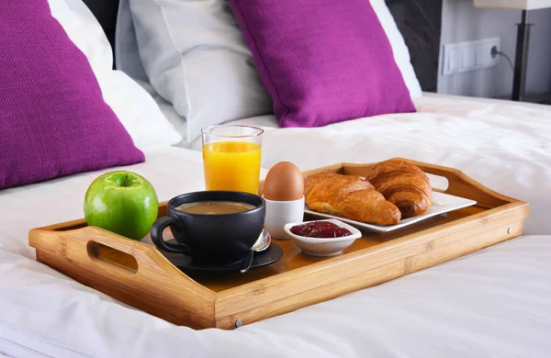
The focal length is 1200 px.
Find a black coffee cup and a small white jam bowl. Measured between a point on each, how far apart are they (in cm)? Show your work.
Black coffee cup: pixel (211, 228), depth ≈ 128.4 cm
Small white jam bowl: pixel (323, 242), depth ≈ 135.4 cm
Difference in the image plane ≈ 12.4 cm
Depth difference = 135.4 − 128.4 = 7.0 cm
Straight-line distance = √(difference in the image plane² + depth difference²) = √(12.4² + 7.0²) = 14.2 cm
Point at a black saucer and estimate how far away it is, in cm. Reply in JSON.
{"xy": [226, 268], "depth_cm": 129.1}
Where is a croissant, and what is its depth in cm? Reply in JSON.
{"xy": [349, 198], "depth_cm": 148.7}
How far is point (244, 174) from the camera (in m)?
1.555
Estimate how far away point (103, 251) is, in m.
1.396
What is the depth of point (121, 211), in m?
1.382
